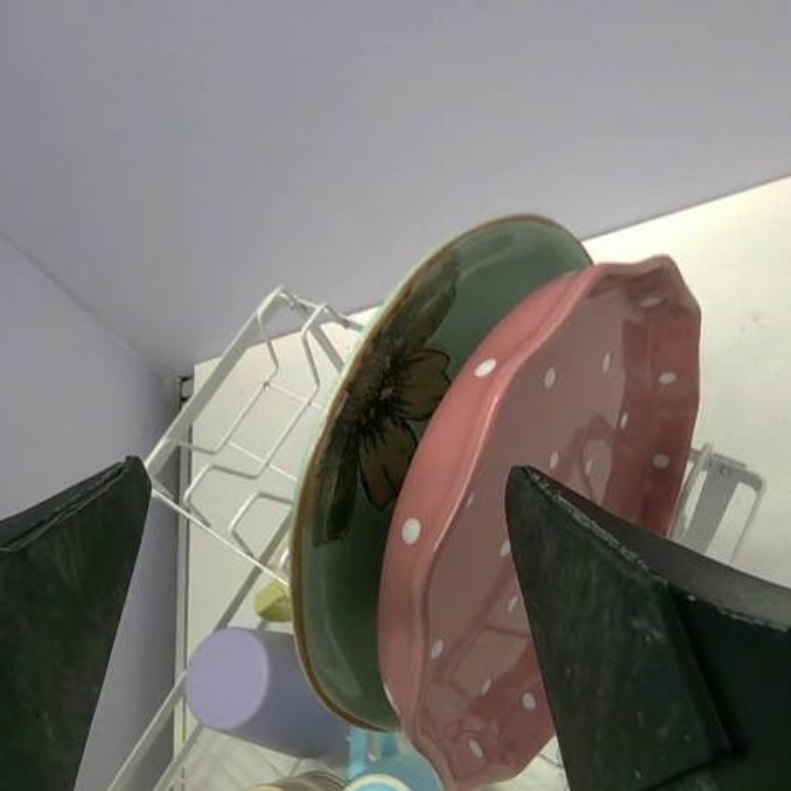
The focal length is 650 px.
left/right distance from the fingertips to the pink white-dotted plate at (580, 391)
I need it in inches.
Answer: 3.4 in to the right.
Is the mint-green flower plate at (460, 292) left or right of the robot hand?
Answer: Right.
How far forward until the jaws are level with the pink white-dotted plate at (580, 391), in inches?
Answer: About 2.7 in.
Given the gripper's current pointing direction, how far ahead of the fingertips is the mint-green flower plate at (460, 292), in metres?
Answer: About 0.083 m.
